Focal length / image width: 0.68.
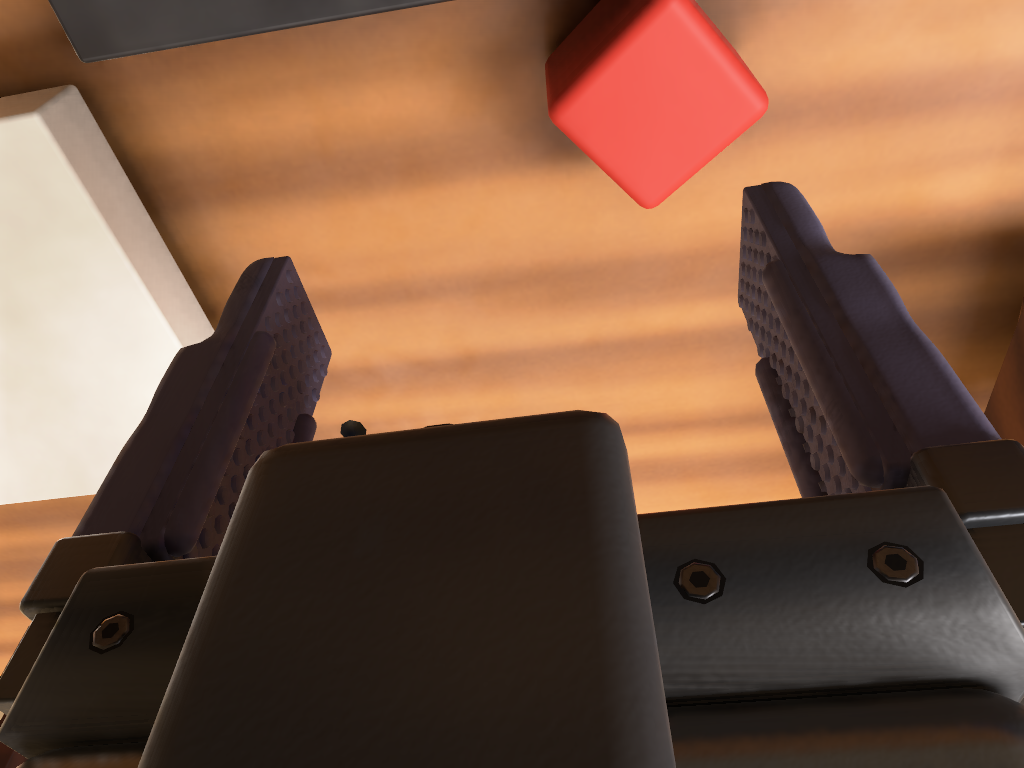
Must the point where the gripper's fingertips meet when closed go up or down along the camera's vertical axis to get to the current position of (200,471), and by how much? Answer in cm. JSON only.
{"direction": "down", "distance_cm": 3.7}

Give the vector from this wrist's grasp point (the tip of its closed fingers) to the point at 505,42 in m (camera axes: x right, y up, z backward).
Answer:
(-0.004, 0.095, -0.089)

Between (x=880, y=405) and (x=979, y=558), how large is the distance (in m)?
0.032

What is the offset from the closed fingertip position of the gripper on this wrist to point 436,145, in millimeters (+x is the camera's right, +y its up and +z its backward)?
(-30, 67, -114)

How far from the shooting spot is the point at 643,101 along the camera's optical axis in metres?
0.209

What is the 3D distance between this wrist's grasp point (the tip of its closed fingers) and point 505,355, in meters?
0.183

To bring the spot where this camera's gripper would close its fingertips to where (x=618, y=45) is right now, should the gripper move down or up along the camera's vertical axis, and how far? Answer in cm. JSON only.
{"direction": "up", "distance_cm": 7.2}

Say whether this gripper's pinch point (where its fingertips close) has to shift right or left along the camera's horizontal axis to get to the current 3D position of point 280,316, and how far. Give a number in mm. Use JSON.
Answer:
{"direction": "left", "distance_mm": 48}

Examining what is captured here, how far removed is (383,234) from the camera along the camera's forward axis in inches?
11.66

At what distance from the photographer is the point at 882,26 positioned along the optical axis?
0.241 m

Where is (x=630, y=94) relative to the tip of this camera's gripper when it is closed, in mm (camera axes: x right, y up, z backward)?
(33, 61, -51)

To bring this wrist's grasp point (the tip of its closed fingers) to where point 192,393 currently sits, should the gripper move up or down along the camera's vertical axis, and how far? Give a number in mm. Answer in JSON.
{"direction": "down", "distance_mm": 25}

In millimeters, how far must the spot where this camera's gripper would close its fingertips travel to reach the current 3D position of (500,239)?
145

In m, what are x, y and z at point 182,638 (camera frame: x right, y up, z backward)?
(-0.034, -0.026, -0.073)

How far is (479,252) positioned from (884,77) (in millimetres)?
163

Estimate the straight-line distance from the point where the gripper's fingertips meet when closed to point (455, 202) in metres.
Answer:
0.141

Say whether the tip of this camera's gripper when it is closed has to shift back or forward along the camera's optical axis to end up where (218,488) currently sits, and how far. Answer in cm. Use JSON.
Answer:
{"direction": "back", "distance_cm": 4.7}

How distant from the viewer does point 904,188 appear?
0.918 feet

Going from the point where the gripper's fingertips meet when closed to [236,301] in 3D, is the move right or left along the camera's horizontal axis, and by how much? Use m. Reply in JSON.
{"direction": "left", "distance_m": 0.056}

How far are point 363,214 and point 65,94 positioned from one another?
10.8cm
